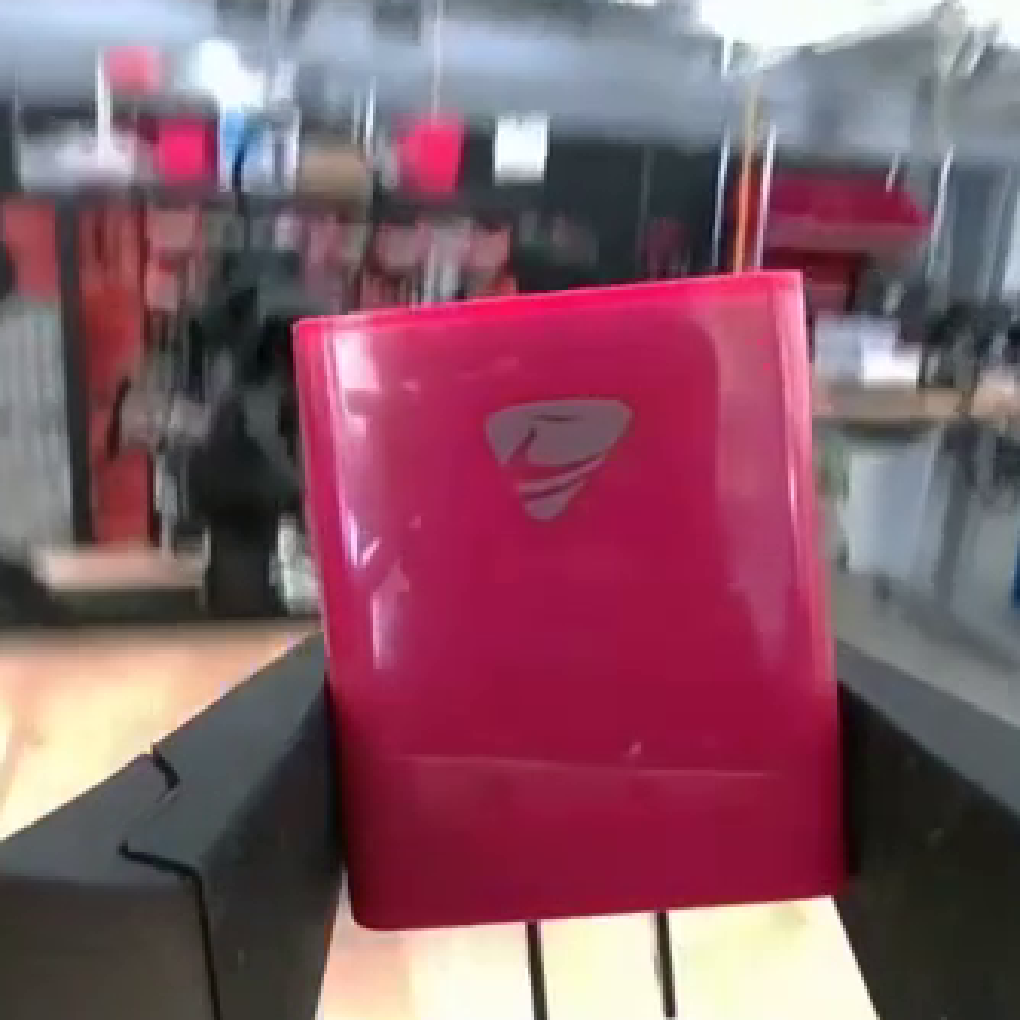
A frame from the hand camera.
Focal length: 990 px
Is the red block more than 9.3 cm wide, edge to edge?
No
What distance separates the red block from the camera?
~8.4 cm
